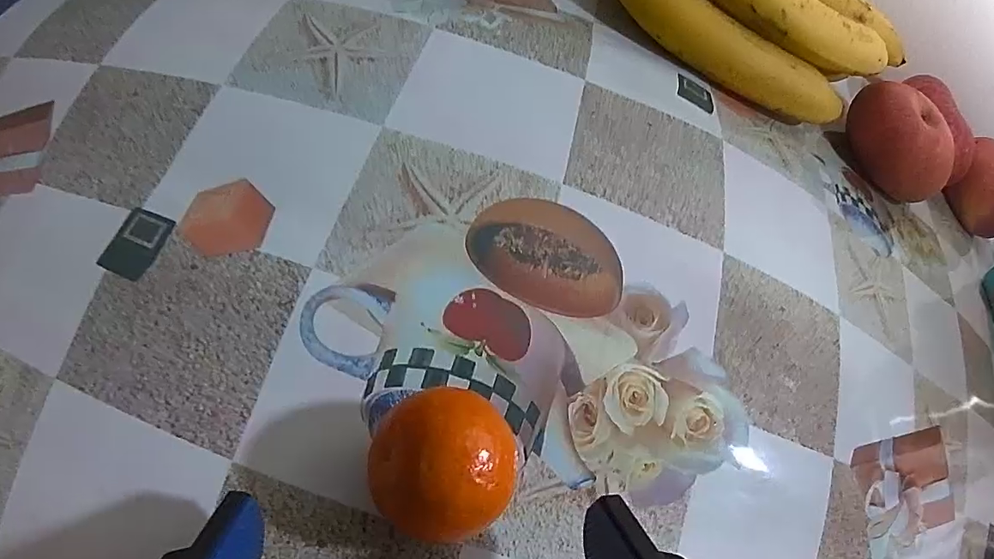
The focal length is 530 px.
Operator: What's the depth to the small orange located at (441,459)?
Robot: 4.3 inches, roughly.
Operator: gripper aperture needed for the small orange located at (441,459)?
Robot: Maybe 1.3 inches.
